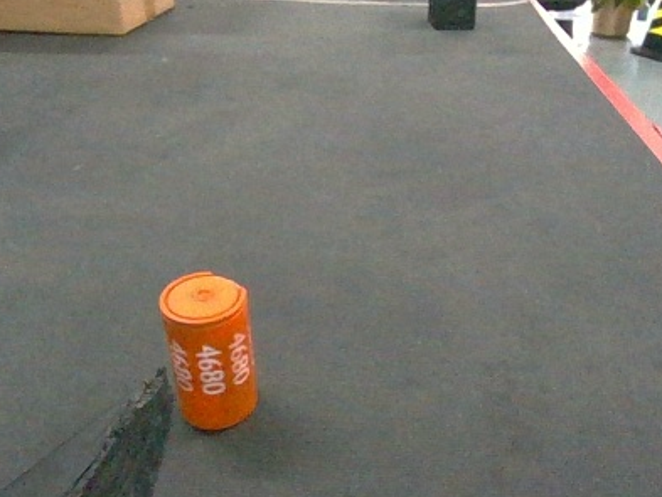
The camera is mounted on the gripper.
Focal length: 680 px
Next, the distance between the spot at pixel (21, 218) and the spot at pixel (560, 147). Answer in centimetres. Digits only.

57.1

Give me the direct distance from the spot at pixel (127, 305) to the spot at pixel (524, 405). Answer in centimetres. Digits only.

28.6

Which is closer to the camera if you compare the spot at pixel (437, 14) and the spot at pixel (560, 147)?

spot at pixel (560, 147)

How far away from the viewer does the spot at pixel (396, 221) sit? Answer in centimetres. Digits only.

61.4

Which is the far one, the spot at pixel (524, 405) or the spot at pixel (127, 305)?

spot at pixel (127, 305)

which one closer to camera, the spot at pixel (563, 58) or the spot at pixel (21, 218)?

spot at pixel (21, 218)

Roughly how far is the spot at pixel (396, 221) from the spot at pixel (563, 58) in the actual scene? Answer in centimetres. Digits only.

64.2

